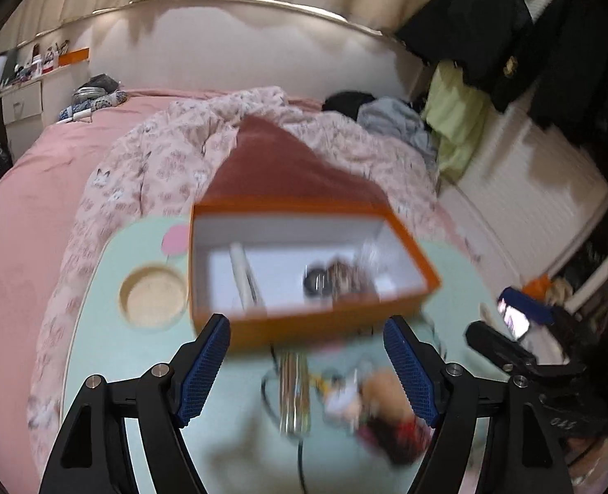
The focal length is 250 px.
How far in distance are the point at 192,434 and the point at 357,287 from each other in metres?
0.210

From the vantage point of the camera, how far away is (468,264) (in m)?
0.403

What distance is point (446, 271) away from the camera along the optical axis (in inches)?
14.55

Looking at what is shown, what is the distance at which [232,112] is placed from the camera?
0.818 m

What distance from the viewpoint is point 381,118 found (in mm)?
1041

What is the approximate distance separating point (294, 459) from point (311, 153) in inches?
17.12

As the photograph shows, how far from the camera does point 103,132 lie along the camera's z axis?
2.236ft

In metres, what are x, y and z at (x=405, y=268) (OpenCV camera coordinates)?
(0.121, 0.025, 0.285)

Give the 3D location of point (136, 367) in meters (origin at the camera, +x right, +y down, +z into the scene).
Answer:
(-0.143, 0.102, 0.163)

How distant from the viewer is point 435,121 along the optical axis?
0.863 m

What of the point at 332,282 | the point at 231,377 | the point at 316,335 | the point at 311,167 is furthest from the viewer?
the point at 311,167

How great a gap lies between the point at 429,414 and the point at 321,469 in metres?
0.159

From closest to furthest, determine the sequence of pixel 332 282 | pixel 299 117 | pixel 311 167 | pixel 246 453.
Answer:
pixel 246 453 → pixel 332 282 → pixel 311 167 → pixel 299 117

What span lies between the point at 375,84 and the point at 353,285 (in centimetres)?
132.5

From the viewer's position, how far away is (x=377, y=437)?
160mm

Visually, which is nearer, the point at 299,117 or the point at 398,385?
the point at 398,385

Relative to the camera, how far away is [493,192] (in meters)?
0.727

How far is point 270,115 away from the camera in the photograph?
835mm

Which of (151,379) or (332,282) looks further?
(332,282)

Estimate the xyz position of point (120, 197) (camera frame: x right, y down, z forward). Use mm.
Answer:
(-380, -105, 417)

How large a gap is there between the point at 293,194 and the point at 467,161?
0.876 m

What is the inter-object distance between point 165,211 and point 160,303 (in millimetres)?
269

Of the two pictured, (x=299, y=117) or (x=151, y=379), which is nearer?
(x=151, y=379)
